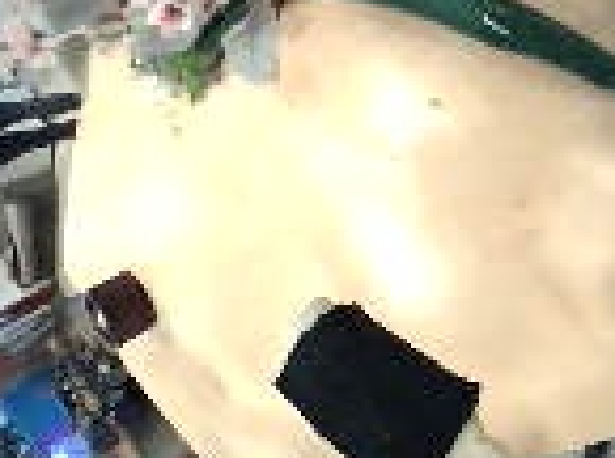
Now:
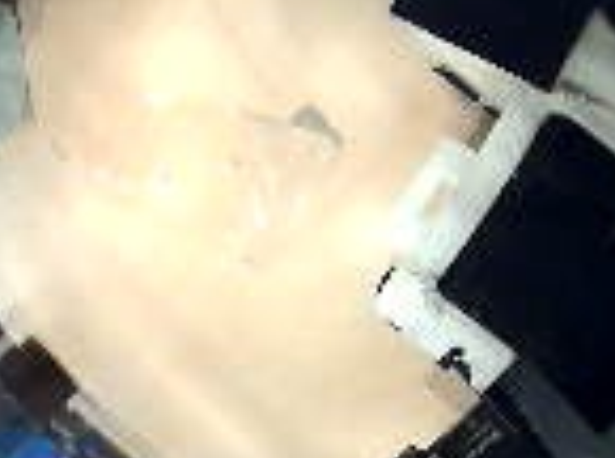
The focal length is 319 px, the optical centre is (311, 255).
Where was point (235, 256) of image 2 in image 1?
[394, 157]
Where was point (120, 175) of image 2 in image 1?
[339, 117]
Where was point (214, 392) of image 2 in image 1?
[340, 263]
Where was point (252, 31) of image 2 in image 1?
[425, 70]
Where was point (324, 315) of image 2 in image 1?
[432, 186]
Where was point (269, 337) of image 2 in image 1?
[399, 204]
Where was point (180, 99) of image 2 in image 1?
[388, 88]
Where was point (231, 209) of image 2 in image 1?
[399, 135]
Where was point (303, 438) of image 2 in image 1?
[395, 293]
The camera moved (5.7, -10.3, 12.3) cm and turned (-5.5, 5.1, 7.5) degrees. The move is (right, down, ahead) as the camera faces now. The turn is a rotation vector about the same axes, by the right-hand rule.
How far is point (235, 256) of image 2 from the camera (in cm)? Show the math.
In image 1: (394, 157)
Lens distortion: small
Corrected for the turn = (394, 157) rotated by (5.5, -5.1, -7.5) degrees = (351, 116)
Parallax in y = 116 - 256 = -140 px
Pixels from centre = 116 - 255 = -139 px
Depth = (focal length * move down - pixels from centre * move ahead) / parallax = (319 * (-10.3) - (-139) * 12.3) / (-140) = (-3285.7 - (-1709.7)) / (-140) = -1576 / (-140) = 11.3 cm
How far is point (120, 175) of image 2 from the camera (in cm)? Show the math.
In image 1: (339, 117)
Lens distortion: too large to triangulate
Depth: about 10.7 cm
